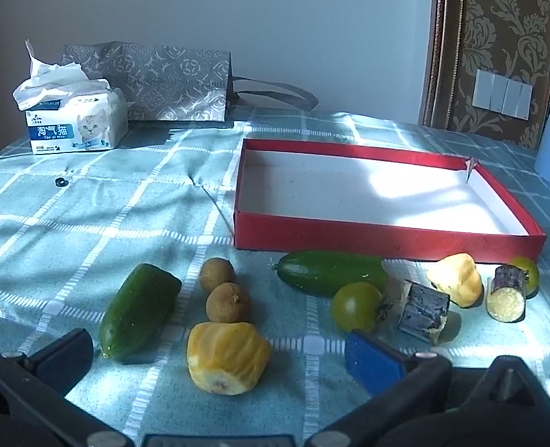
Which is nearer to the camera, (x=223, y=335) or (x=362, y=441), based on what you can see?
(x=362, y=441)

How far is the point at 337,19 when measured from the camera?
77.2cm

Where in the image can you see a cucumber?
(139, 316)

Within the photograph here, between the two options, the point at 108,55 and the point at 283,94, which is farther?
the point at 283,94

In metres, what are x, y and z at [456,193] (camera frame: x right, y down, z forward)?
(0.230, -0.039, 0.443)

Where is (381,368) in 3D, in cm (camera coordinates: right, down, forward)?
(3.4, 4.4, 10.9)

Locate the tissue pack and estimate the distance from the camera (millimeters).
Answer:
(75,117), 448 millimeters

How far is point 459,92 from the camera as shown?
76.6 centimetres

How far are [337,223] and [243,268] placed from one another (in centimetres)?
8.0

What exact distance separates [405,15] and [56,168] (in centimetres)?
78.7

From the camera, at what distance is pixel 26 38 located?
2.521 ft

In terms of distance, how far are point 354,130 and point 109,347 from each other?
546 mm

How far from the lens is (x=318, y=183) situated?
42.2 centimetres

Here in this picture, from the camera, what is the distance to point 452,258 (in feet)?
0.925

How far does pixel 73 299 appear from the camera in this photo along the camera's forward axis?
0.238 meters

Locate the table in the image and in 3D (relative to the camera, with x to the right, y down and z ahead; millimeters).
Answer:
(25, 220), at (-242, -5, 317)

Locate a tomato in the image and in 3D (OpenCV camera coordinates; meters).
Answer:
[357, 305], at (0.052, 0.050, 0.229)

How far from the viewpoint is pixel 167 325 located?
23.1cm

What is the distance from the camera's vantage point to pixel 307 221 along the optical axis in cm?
29.4

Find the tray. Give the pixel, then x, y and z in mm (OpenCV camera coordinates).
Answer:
[385,241], at (91, 14, 305)

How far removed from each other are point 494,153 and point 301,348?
0.623 meters

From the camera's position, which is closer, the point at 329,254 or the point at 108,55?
the point at 329,254
